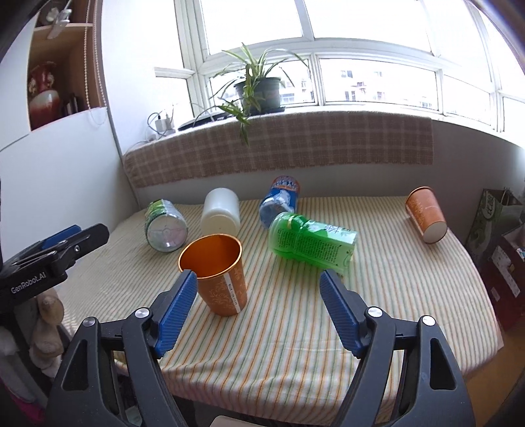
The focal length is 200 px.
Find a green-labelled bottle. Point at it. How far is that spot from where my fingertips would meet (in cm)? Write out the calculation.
Where the fingertips would meet: pixel (260, 275), depth ~ 12.9 cm
Green-labelled bottle: pixel (298, 237), depth ~ 25.3 cm
Forward = object depth - fingertip depth = 25.3 - 12.9 = 12.4 cm
Right of the fingertips ~ 4.8 cm
Down from the fingertips ~ -1.3 cm
Distance = sqrt(forward**2 + right**2 + down**2) = sqrt(12.4**2 + 4.8**2 + (-1.3)**2) = 13.4 cm
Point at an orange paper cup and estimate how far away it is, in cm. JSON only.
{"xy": [423, 209], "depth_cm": 24.7}
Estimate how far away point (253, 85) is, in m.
0.394
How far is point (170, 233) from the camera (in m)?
0.336
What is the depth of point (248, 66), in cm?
38.7
